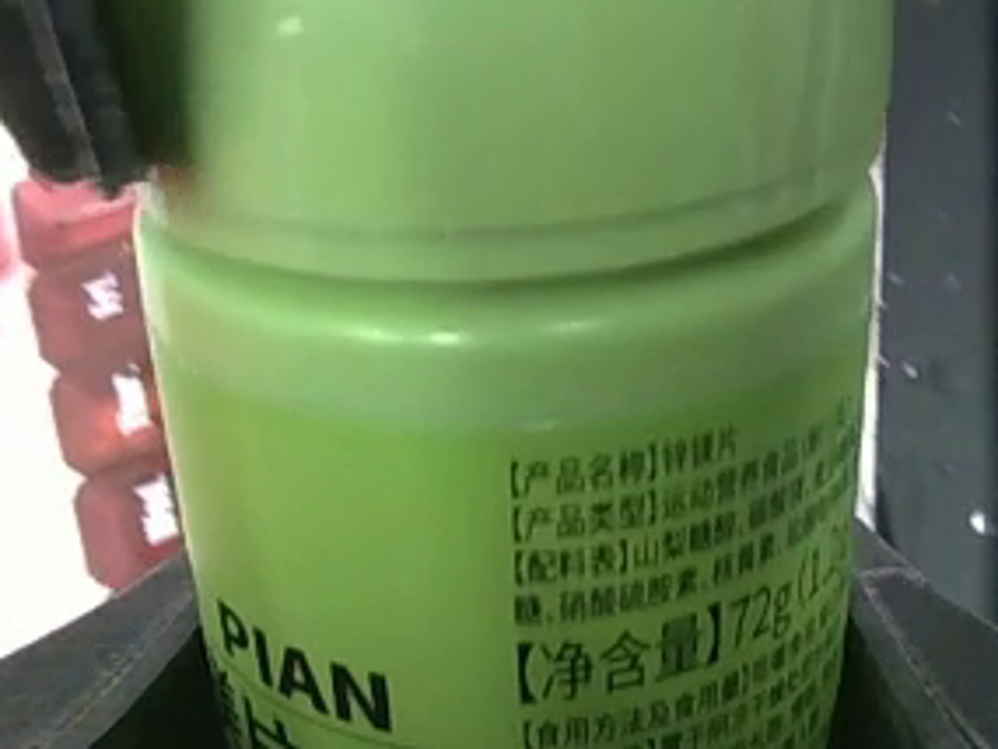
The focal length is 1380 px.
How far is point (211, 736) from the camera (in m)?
0.106
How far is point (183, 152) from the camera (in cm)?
7.2
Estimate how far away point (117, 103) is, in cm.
7.0
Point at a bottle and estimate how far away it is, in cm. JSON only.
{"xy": [509, 89], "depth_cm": 6.5}
